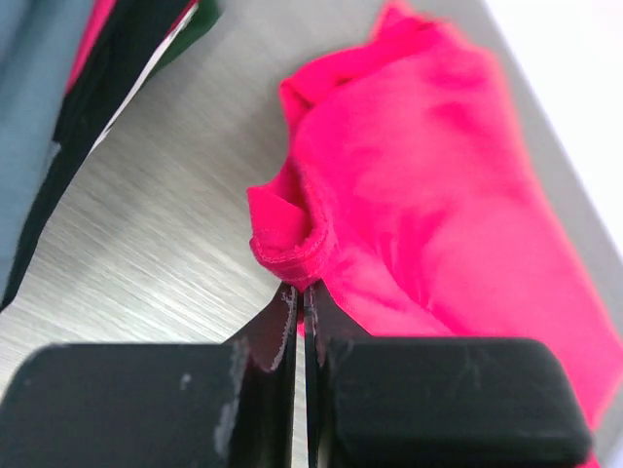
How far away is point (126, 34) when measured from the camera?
6.81 inches

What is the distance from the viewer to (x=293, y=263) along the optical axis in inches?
5.16

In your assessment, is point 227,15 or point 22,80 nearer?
point 22,80

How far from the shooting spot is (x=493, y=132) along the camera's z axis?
0.32m

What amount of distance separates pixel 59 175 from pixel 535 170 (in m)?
0.43

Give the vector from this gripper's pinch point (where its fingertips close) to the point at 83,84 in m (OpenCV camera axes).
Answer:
(-0.092, -0.081, 0.007)

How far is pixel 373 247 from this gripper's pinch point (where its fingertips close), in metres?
0.15

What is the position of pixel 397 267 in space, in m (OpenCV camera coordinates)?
(0.066, 0.024, 0.295)

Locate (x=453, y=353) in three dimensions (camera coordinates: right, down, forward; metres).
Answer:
(0.013, 0.010, 0.034)

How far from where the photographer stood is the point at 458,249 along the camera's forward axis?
0.31 m

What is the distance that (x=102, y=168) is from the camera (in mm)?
242

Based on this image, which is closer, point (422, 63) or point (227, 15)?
point (227, 15)

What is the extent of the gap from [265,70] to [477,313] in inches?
10.20

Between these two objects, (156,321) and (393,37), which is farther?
(393,37)

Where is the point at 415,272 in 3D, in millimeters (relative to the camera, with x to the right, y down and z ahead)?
(81, 29, 301)

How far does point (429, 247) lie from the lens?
303 millimetres

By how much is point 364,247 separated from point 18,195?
206mm

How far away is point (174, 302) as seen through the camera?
0.28 m

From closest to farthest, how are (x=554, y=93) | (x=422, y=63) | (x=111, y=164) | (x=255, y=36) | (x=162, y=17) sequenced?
(x=162, y=17), (x=111, y=164), (x=255, y=36), (x=422, y=63), (x=554, y=93)

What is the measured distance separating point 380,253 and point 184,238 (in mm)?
143

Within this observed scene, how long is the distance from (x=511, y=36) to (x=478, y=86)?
98 millimetres

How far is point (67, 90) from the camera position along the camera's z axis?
0.15 metres

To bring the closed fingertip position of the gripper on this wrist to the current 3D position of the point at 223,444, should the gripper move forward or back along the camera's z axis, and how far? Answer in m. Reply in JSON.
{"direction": "back", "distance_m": 0.116}

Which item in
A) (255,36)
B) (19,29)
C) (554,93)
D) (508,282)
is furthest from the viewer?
(554,93)

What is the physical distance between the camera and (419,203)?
29.7cm

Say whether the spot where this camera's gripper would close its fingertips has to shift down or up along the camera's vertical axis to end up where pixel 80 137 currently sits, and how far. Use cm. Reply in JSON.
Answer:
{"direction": "up", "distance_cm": 6.4}

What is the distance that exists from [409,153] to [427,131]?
26 millimetres
